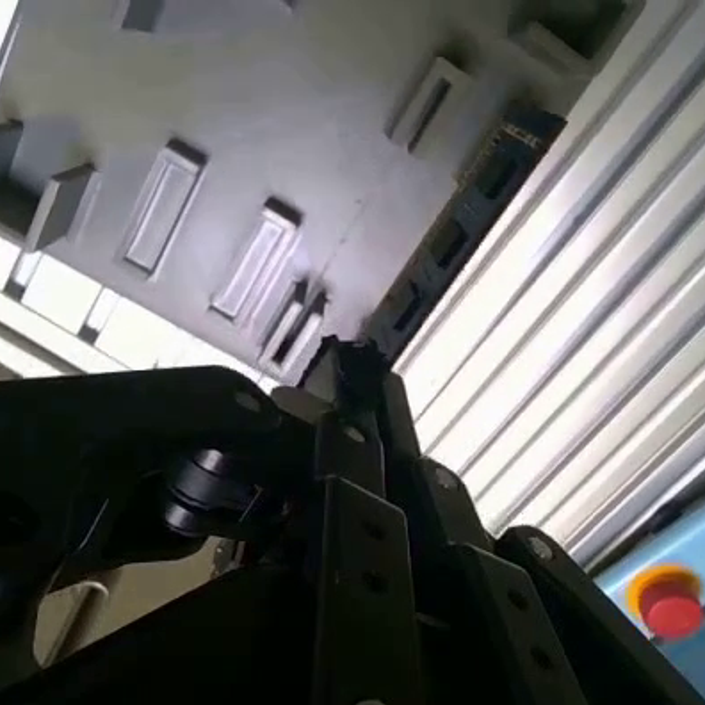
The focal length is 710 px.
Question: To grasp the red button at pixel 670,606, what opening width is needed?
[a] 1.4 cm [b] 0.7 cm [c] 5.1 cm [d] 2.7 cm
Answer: [d] 2.7 cm

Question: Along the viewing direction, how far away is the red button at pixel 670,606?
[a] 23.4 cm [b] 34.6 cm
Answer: [b] 34.6 cm

